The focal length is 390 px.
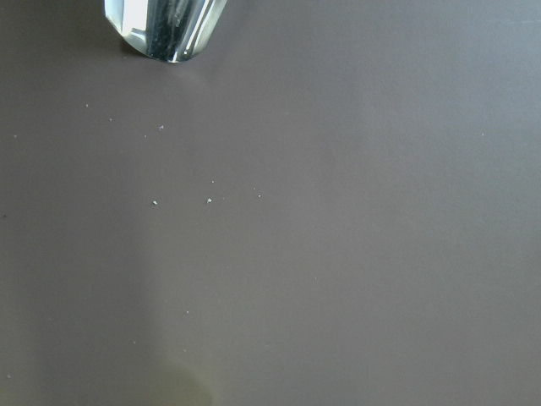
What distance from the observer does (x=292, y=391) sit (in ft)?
1.018

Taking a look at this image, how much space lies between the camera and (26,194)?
277 millimetres

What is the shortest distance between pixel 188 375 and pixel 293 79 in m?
0.237

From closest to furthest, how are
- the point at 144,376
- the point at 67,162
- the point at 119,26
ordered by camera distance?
the point at 119,26 → the point at 67,162 → the point at 144,376

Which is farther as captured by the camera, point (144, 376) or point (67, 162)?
point (144, 376)

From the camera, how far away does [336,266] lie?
30.4 cm

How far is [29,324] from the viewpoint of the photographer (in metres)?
0.286

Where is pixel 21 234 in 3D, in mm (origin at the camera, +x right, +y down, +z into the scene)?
(-179, 24, 279)

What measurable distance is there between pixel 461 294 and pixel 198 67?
10.65 inches

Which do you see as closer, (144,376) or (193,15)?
(193,15)

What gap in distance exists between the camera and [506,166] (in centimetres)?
30.8

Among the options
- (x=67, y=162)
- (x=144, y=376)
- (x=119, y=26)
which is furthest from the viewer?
(x=144, y=376)

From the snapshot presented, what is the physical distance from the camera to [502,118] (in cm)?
30.4

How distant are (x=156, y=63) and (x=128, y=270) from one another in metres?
0.151

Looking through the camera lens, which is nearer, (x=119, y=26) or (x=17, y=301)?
(x=119, y=26)

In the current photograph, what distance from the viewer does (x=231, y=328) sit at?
11.84 inches

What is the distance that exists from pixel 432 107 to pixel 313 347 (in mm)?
207

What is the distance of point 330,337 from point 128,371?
15.7cm

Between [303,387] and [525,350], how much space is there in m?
0.190

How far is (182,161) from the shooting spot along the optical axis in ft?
0.934

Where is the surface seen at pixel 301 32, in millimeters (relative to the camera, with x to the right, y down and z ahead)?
(22, -123, 283)

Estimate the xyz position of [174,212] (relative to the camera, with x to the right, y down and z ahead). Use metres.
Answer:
(-0.071, 0.008, 0.288)

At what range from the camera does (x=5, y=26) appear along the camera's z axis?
0.869 ft
